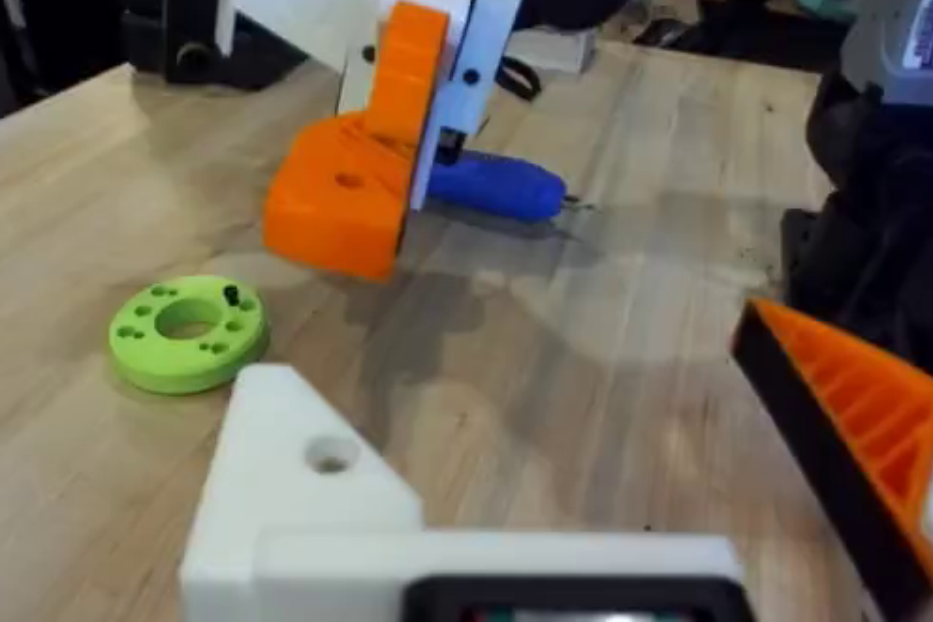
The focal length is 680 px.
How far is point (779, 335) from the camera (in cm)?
19.5
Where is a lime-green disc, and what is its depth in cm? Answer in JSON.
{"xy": [189, 327], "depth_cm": 42.2}
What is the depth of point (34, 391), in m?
0.380
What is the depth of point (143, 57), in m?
0.746
